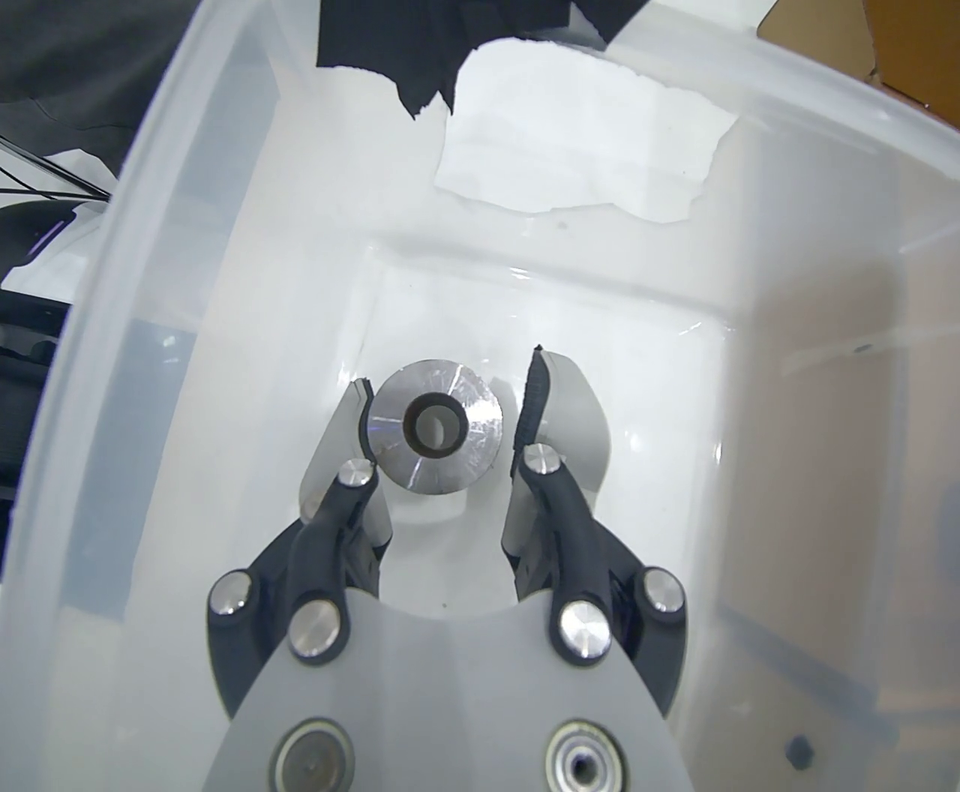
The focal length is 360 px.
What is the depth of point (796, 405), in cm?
12.5
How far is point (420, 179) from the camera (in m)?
0.122
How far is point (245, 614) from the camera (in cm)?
6.4
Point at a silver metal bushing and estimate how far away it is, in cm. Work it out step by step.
Location: (474, 442)
Endpoints: (387, 380), (482, 474)
Apparent span = √((482 - 387)² + (474 - 380)²) = 134 px
Real span ≈ 3.8 cm
Depth = focal length · real span / apparent span = 360 · 3.8 / 134 = 10.2 cm
